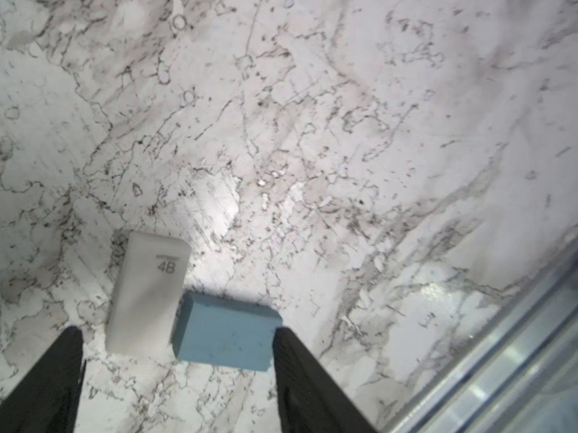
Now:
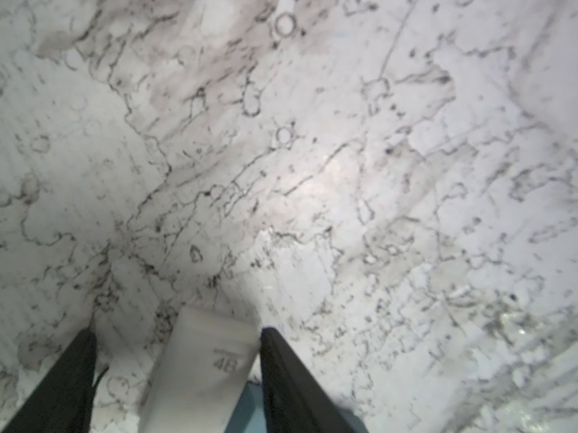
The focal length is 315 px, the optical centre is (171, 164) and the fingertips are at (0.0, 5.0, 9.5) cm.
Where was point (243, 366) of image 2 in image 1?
[182, 276]
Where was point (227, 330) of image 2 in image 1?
[167, 247]
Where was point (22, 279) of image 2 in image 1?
[2, 223]
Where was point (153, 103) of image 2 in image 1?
[95, 78]
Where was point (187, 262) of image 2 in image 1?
[131, 196]
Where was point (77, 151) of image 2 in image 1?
[41, 116]
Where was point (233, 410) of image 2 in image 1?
[175, 316]
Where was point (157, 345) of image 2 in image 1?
[114, 269]
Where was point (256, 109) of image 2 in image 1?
[168, 79]
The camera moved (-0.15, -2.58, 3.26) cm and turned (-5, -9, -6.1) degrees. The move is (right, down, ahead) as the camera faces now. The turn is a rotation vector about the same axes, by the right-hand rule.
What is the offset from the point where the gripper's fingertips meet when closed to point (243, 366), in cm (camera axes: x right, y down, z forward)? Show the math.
In image 1: (182, 276)
Lens distortion: small
Corrected for the turn = (182, 276) rotated by (5, 9, 6.1) degrees = (221, 250)
Parallax in y = 250 − 366 = -116 px
Pixels from centre = 250 − 164 = 86 px
Depth = (focal length × move down − pixels from centre × move ahead) / parallax = (315 × (-2.58) − 86 × 3.26) / (-116) = (-812.7 − 280.36) / (-116) = -1093.06 / (-116) = 9.4 cm
Right of the camera ≈ 2.1 cm
Down from the camera ≈ 5.7 cm
From the fingertips = (right, down, depth) − fingertips = (2.1, 5.7, 9.4) − (0.0, 5.0, 9.5) = (2.1, 0.7, -0.1) cm
Between the fingers? maybe
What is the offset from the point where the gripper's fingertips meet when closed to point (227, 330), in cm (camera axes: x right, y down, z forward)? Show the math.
In image 1: (167, 247)
Lens distortion: small
Corrected for the turn = (167, 247) rotated by (5, 9, 6.1) degrees = (209, 220)
Parallax in y = 220 − 330 = -110 px
Pixels from centre = 220 − 164 = 56 px
Depth = (focal length × move down − pixels from centre × move ahead) / parallax = (315 × (-2.58) − 56 × 3.26) / (-110) = (-812.7 − 182.56) / (-110) = -995.26 / (-110) = 9.0 cm
Right of the camera ≈ 1.6 cm
Down from the camera ≈ 4.5 cm
From the fingertips = (right, down, depth) − fingertips = (1.6, 4.5, 9.0) − (0.0, 5.0, 9.5) = (1.6, -0.5, -0.5) cm
Between the fingers? yes
